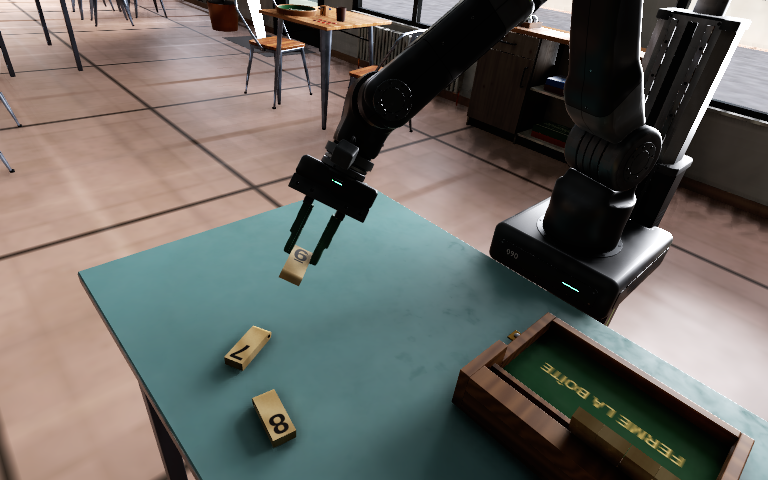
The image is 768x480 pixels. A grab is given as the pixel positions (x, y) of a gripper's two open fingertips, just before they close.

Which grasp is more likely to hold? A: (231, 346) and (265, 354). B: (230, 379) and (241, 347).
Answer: A

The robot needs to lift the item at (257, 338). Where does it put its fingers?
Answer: [[233, 343], [264, 355]]

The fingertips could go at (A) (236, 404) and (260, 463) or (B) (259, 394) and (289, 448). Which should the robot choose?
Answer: B

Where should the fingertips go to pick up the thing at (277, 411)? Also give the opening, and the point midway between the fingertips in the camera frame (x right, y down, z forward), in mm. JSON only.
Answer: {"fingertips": [[252, 427], [292, 409]], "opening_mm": 51, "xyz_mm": [-136, 220, 567]}

